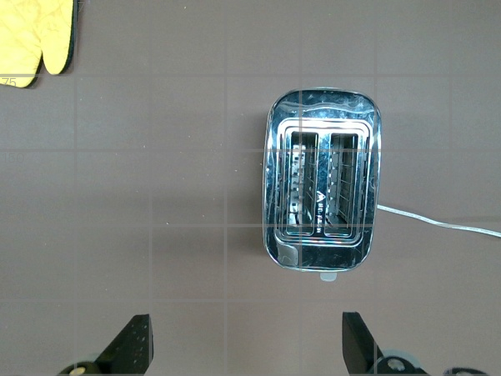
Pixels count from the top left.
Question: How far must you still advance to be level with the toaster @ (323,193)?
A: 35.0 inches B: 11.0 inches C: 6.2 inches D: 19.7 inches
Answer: B

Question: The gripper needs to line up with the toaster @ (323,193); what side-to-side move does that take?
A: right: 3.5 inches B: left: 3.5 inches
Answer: A

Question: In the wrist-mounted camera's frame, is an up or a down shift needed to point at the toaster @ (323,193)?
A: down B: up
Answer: B

